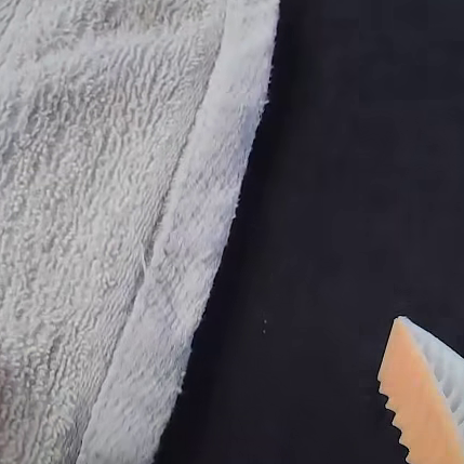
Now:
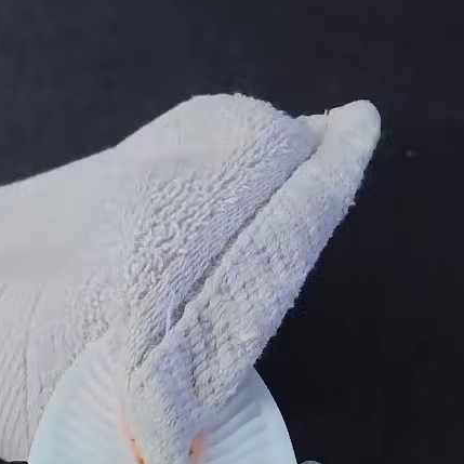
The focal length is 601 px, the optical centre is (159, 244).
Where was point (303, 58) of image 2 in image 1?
out of view
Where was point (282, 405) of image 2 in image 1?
out of view
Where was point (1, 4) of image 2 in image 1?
out of view
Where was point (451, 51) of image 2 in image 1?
out of view
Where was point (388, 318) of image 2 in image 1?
out of view
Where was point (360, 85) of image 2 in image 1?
out of view
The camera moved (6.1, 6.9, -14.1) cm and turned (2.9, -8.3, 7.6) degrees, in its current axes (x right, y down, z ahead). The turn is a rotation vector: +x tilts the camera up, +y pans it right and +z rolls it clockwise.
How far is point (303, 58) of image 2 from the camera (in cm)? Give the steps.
Match in image 1: out of view, so can't triangulate
Depth by eye ≈ 24.9 cm
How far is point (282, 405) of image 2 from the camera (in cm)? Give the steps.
Match in image 1: out of view, so can't triangulate
Depth by eye ≈ 20.4 cm
